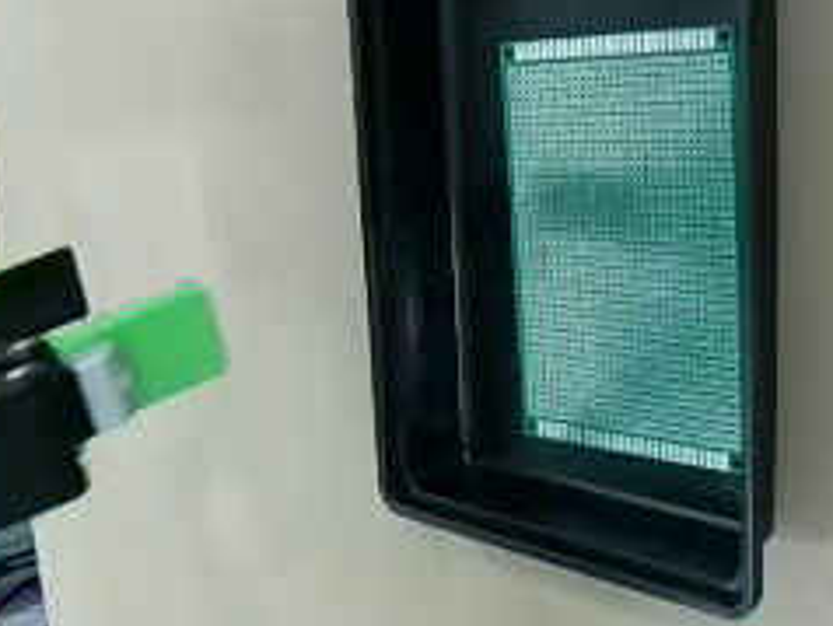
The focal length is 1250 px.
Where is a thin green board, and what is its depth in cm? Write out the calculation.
Position in the image: (621, 124)
Edges: (618, 33), (637, 456)
Apparent size = sqrt((637 - 618)^2 + (456 - 33)^2) = 423 px
Actual size ≈ 12.0 cm
Depth = focal length * actual size / apparent size = 1250 * 12.0 / 423 = 35.5 cm
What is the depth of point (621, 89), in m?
0.33
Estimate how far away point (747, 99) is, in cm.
27.3
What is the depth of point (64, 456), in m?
0.24
